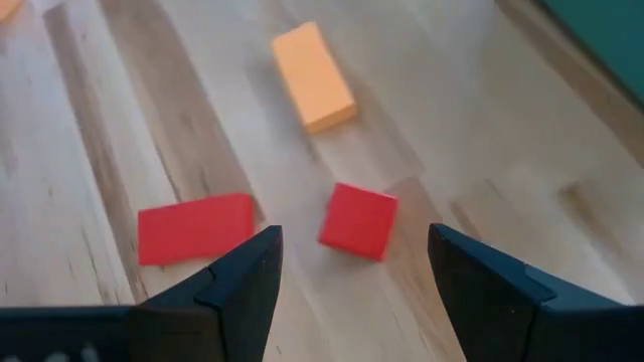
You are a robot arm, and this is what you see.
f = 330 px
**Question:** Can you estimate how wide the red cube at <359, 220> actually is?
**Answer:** 0.030 meters

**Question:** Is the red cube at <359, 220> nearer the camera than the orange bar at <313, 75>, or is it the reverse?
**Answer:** The red cube

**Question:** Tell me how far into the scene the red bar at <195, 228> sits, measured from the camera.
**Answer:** 0.172 meters

